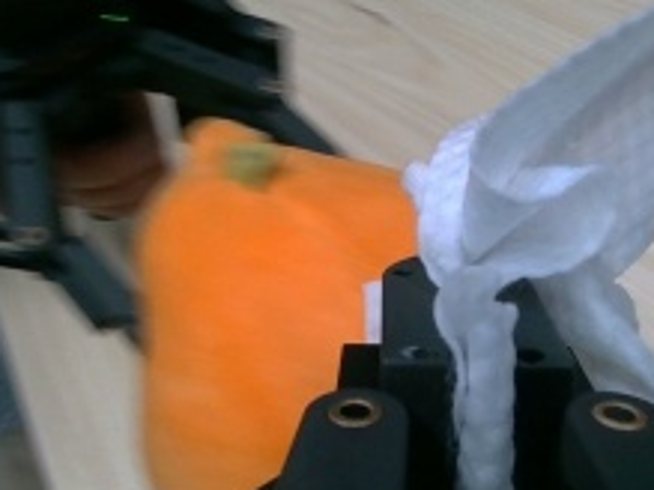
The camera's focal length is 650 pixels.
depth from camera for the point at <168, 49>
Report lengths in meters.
From the lens, the point at <168, 49> is about 0.212 m away.
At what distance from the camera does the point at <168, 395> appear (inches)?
From the viewpoint of this photo, the point at <168, 395> is 4.4 in away.
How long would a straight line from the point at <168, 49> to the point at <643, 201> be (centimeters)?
The point at <168, 49> and the point at <643, 201> are 16.2 cm apart.
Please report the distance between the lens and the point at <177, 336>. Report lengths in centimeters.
Along the camera's viewing axis, the point at <177, 336> is 11.4 cm out.
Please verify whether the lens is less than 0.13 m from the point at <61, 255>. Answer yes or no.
no
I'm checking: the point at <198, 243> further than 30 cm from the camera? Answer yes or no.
no
